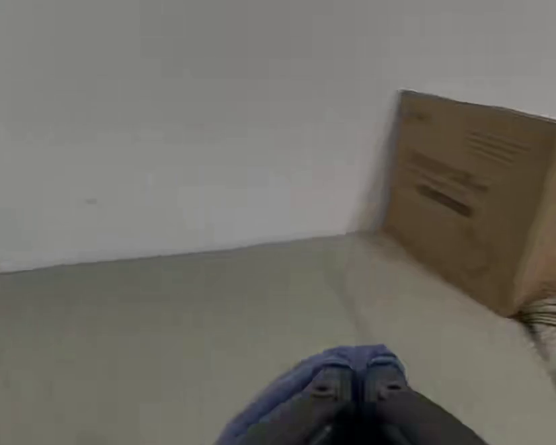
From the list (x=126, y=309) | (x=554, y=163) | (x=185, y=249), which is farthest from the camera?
(x=185, y=249)

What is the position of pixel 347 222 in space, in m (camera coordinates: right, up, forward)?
(0.243, 0.001, 1.332)

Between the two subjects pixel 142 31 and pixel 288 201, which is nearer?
pixel 142 31

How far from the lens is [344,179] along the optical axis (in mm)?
1267

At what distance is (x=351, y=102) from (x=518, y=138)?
55.9 centimetres

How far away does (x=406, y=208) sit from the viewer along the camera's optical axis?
1.195 m

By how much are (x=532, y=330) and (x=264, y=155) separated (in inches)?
35.22

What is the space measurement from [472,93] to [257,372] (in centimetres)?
124.8

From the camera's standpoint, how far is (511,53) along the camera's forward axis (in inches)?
48.96

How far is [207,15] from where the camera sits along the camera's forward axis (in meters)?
0.930

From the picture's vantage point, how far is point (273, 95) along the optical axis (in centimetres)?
107.8

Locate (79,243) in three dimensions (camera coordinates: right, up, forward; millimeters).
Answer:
(-582, -63, 1038)

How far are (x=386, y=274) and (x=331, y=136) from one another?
0.468 meters

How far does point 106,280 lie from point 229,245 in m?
0.400

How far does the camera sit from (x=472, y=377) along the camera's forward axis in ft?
2.172

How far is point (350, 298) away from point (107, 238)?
70.6 cm

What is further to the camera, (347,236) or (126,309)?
(347,236)

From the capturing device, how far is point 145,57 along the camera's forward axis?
922 mm

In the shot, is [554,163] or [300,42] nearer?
[554,163]

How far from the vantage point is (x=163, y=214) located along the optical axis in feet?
3.612

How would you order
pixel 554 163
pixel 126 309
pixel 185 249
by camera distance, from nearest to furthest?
pixel 554 163
pixel 126 309
pixel 185 249

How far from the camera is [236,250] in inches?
46.62

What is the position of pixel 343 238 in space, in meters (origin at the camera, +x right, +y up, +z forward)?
(0.225, -0.057, 1.299)
